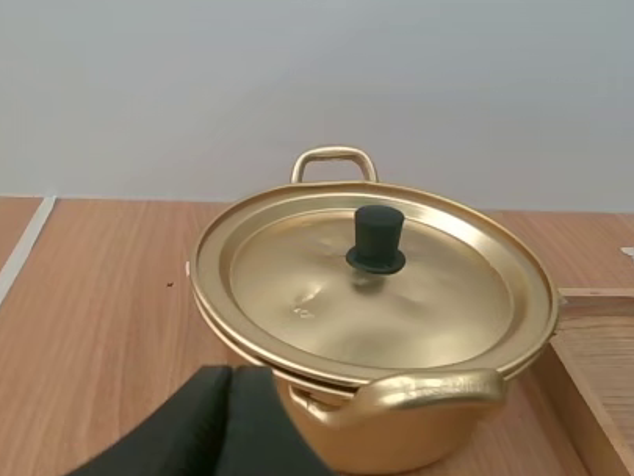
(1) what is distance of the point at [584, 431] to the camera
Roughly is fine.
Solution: Roughly 29 centimetres
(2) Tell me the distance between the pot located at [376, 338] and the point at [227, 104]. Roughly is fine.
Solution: Roughly 26 centimetres
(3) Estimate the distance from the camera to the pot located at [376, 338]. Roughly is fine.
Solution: Roughly 25 centimetres
